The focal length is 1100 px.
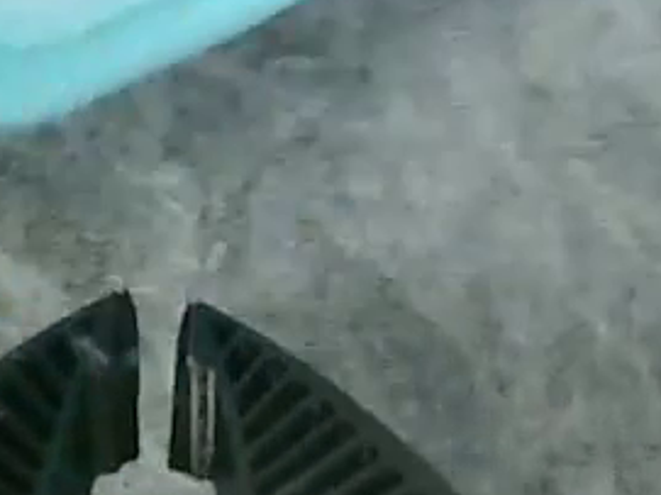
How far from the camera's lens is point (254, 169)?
0.19 meters

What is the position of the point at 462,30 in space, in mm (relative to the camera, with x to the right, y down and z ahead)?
(24, -40, 203)

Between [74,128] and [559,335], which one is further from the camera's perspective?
[559,335]

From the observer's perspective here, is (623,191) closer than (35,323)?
No

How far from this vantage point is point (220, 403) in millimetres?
117

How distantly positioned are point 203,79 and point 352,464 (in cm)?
9.9

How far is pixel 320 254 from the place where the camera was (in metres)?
0.19

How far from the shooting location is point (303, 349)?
191 mm

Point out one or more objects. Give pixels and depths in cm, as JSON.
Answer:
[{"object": "grey felt tabletop", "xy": [610, 135], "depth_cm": 21.0}]

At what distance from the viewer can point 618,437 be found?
8.12 inches

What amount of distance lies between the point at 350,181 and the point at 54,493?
0.338 feet

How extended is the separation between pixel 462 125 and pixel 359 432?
0.338ft

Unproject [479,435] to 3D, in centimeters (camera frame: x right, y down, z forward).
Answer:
(2.6, 3.3, 19.9)

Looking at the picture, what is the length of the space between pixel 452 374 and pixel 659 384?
4.0 centimetres

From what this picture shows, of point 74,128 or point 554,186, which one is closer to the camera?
point 74,128

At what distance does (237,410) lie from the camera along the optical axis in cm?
11.6

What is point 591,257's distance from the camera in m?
0.21

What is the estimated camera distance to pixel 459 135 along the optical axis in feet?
0.66
